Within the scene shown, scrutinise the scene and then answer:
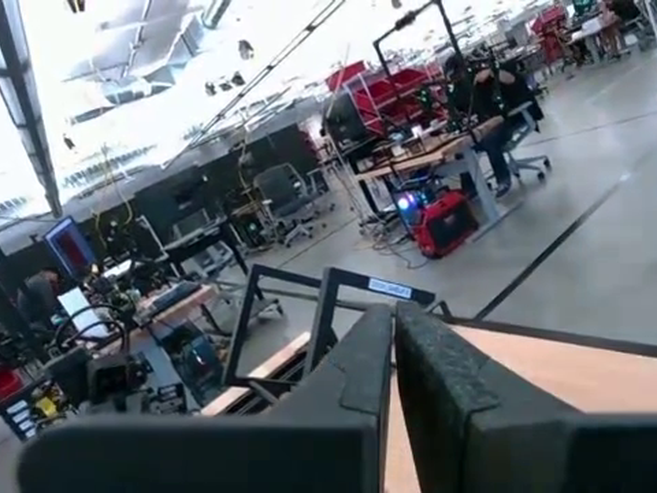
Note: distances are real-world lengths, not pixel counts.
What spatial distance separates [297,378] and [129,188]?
4.426 meters

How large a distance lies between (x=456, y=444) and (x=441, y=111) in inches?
147.32

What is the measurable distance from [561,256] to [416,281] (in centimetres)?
106.9

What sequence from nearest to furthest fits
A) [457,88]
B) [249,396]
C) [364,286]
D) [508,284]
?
1. [364,286]
2. [249,396]
3. [508,284]
4. [457,88]

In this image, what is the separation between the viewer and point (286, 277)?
787mm

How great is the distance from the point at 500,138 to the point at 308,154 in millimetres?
2256

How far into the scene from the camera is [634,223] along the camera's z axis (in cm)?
259.4

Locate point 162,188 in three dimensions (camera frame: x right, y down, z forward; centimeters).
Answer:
(-168.4, -59.3, 461.9)

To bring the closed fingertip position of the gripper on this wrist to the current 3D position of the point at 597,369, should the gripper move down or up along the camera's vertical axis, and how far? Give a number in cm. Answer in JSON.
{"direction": "down", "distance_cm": 7.7}

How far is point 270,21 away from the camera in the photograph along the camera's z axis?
4710 mm

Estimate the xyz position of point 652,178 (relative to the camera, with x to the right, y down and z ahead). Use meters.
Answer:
(2.303, -0.482, 2.985)

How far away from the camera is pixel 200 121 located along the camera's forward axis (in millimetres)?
4889

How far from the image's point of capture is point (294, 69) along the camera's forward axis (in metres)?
4.852

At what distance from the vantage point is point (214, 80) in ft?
15.906

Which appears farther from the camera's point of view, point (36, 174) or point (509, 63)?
point (36, 174)

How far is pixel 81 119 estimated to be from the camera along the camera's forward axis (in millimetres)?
4600

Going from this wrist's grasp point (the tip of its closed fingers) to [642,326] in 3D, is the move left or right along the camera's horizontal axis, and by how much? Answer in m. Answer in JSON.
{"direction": "right", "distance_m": 1.350}

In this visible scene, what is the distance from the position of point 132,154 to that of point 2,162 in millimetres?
1131

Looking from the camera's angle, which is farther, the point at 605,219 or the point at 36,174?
the point at 36,174

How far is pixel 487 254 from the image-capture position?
3235 millimetres

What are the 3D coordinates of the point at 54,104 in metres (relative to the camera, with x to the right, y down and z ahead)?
(-2.703, -1.401, 4.517)

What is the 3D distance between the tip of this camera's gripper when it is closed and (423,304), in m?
0.464

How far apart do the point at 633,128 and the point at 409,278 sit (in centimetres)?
268.4

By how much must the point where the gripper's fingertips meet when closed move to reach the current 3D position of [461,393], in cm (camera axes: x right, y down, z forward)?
(0.2, 0.3, -4.6)

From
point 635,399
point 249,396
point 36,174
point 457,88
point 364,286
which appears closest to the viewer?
point 635,399

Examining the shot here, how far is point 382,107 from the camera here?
4009 mm

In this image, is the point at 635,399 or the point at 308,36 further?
the point at 308,36
